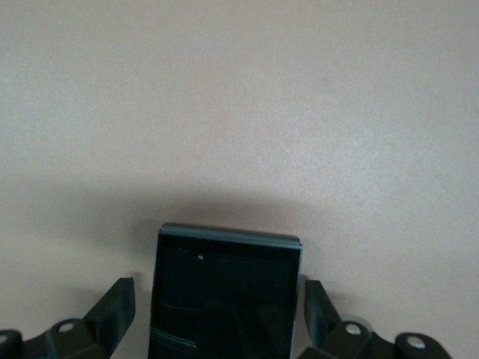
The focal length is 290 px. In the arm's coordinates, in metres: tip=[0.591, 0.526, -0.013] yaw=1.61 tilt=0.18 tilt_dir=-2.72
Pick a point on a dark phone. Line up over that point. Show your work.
Dark phone: pixel (224, 295)
Going straight down, the gripper lands at: (222, 286)
Gap right in the picture ≈ 0.004 m
Gap up in the picture ≈ 0.002 m
Picture right, in the arm's axes = (cos(yaw), sin(yaw)) = (cos(1.61), sin(1.61)) = (-0.039, 0.999)
Picture up, in the arm's axes = (-sin(yaw), cos(yaw)) = (-0.999, -0.039)
Move = gap right × picture right + gap up × picture up = 0.004 × (-0.039, 0.999) + 0.002 × (-0.999, -0.039) = (-0.002, 0.004) m
Goal = tip + move = (0.591, 0.526) + (-0.002, 0.004) = (0.589, 0.530) m
Length of the move = √((-0.002)² + 0.004²) = 0.004 m
Already lined up (within 0.02 m)? 0.004 < 0.02, so yes
